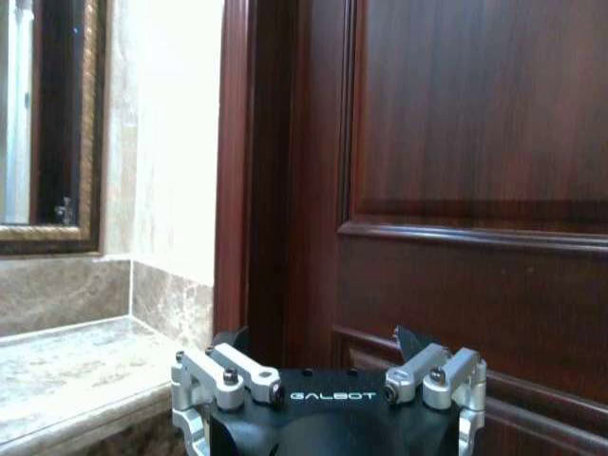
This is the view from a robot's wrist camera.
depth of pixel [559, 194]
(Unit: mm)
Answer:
360mm
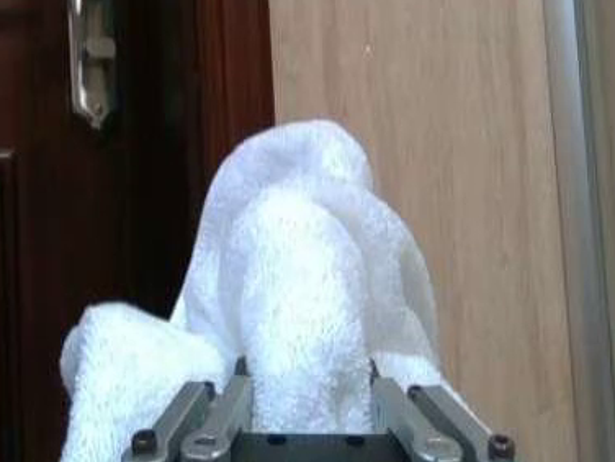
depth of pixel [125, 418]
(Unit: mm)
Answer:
191mm
